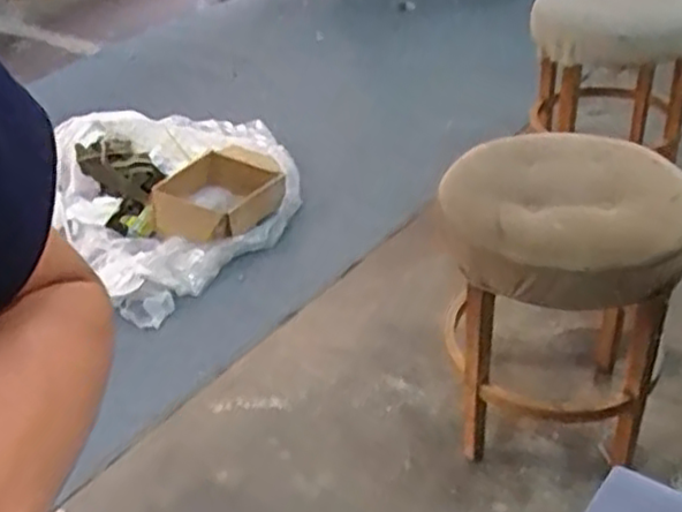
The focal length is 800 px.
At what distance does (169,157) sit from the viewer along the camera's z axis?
8.484 feet

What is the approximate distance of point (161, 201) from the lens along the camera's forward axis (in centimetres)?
237.5

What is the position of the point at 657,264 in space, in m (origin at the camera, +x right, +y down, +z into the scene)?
(0.485, 0.013, 1.243)

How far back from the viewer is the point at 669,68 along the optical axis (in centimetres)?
221.1

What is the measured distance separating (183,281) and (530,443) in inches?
42.56

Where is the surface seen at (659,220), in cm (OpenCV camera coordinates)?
(54.1, -6.0, 137.8)

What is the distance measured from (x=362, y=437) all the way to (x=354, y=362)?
210 millimetres

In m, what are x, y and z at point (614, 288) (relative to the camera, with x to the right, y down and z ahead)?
(0.434, 0.052, 1.284)

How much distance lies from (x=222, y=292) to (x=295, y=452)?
0.636 m

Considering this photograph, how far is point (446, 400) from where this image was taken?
180.9 cm

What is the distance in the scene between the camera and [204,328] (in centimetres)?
223.2

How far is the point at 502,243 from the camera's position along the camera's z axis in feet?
4.275

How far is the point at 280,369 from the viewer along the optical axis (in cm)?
191.6

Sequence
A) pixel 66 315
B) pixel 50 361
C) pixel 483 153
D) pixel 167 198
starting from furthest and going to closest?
pixel 167 198
pixel 483 153
pixel 66 315
pixel 50 361

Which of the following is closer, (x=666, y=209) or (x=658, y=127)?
(x=666, y=209)

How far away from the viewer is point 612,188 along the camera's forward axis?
4.865ft

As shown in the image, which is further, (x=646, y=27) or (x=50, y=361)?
(x=646, y=27)

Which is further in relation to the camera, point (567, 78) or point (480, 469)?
point (567, 78)

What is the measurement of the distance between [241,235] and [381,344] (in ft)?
1.934

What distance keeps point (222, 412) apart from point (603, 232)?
1.001 m

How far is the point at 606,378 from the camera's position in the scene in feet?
6.142

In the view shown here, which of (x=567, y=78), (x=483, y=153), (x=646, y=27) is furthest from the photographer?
(x=567, y=78)

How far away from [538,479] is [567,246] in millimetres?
565
